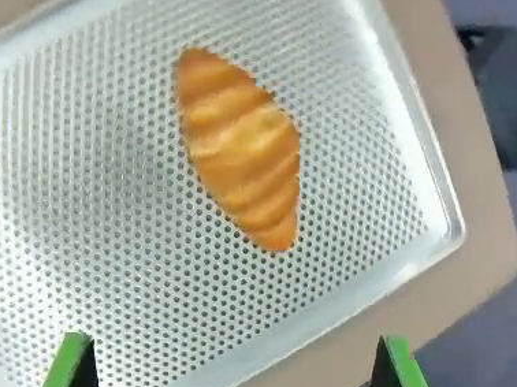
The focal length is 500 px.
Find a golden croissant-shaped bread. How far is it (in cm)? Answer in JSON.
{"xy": [241, 140], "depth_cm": 29.5}
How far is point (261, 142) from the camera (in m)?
0.296
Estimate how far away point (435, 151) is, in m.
0.370
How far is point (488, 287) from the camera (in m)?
0.427
